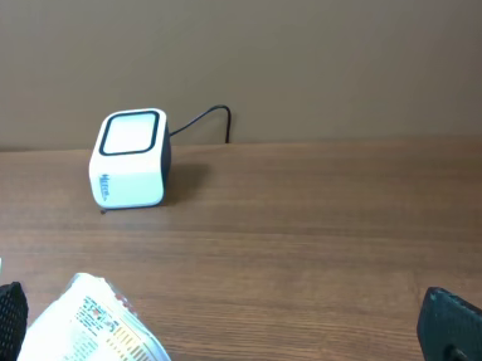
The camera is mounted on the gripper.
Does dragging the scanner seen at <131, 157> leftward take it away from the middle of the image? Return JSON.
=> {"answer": "yes"}
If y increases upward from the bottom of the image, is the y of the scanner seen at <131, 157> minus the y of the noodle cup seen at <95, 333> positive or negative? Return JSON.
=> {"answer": "positive"}
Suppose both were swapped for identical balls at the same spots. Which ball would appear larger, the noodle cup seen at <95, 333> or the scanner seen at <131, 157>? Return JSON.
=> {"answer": "the noodle cup"}
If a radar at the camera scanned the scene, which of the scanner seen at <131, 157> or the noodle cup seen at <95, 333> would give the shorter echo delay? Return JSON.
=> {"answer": "the noodle cup"}
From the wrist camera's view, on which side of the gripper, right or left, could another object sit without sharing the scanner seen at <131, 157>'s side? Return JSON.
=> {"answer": "right"}
